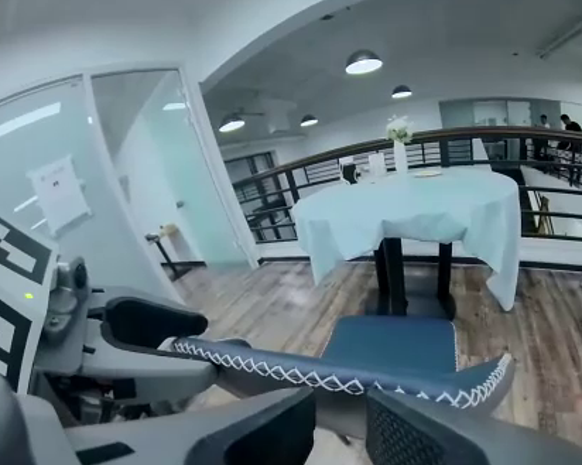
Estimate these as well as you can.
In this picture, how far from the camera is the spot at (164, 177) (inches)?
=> 111.5 inches
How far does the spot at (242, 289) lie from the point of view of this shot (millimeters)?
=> 2178 millimeters
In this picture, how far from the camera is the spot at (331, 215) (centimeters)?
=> 67.5 centimeters
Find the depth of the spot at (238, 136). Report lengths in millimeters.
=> 4905 millimeters
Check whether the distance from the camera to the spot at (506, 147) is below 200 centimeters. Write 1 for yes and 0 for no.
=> 0
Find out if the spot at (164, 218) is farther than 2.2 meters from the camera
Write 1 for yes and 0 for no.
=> 1
